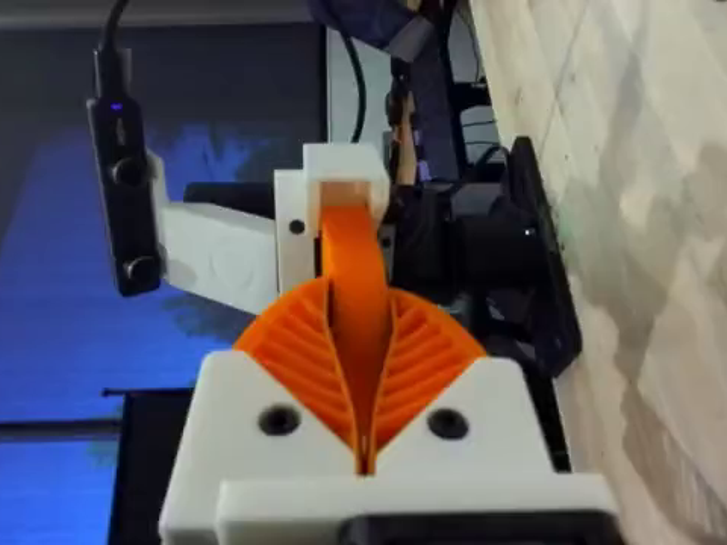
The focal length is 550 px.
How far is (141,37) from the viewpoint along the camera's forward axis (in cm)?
332.2

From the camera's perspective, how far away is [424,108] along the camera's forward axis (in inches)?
39.31

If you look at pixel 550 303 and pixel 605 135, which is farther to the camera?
pixel 550 303

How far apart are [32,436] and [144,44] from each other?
230.7 cm

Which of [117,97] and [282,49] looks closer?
[117,97]

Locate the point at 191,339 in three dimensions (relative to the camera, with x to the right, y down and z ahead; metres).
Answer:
(-0.874, 0.343, 2.796)

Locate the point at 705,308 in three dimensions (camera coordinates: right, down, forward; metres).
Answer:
(0.158, 0.016, 0.261)

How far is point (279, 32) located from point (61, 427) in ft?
8.303

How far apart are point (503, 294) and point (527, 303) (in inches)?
1.22

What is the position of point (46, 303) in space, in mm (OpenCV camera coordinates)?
(-1633, 160, 2804)

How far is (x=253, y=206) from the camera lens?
1.237 feet

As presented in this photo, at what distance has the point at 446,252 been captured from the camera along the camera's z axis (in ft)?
1.352

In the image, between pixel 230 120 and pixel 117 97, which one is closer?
pixel 117 97

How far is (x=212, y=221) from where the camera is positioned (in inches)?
12.78

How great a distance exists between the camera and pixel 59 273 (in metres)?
2.839

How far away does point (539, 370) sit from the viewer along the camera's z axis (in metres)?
0.450

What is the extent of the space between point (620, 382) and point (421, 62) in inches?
31.41

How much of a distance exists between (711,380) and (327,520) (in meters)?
0.234

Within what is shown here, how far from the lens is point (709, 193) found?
0.838 ft

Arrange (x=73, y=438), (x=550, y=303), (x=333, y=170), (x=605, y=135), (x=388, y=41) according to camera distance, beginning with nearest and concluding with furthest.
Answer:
1. (x=333, y=170)
2. (x=605, y=135)
3. (x=550, y=303)
4. (x=388, y=41)
5. (x=73, y=438)

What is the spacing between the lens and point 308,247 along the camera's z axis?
27.3cm

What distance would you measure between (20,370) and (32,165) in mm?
1102

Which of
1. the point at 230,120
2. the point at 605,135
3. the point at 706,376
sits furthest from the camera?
the point at 230,120
